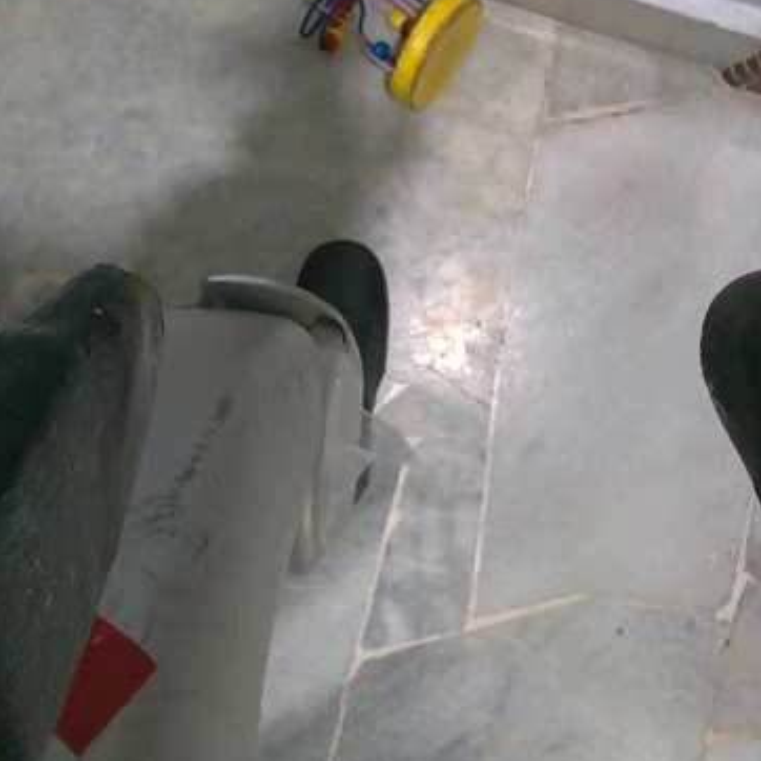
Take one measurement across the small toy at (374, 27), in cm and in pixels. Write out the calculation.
Actual size ≈ 12.0 cm
Endpoints: (307, 5), (465, 57)
Size in pixels = √((465 − 307)² + (57 − 5)²) = 166 px
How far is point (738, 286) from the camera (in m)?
0.10
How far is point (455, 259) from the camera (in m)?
0.63
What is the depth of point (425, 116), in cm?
62.4
